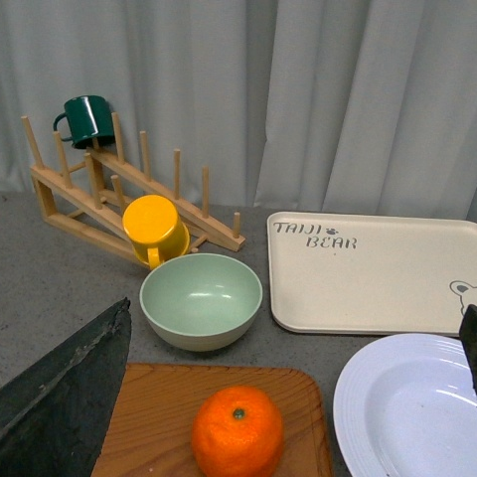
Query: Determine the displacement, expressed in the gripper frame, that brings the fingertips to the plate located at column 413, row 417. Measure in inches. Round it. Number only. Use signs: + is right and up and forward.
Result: 6, -11, 7
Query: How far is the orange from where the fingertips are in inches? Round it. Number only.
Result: 9
